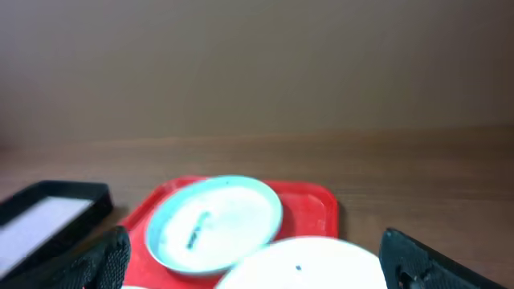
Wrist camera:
Which side of the image would the round shallow white plate @ x=217, y=221 move toward on its way to the red tray @ x=309, y=203, the left or the right?
Options: right | left

right

Is advancing the gripper 20 cm too little to take its fingertips up to the red tray @ x=309, y=203?
Options: No | Yes

Yes

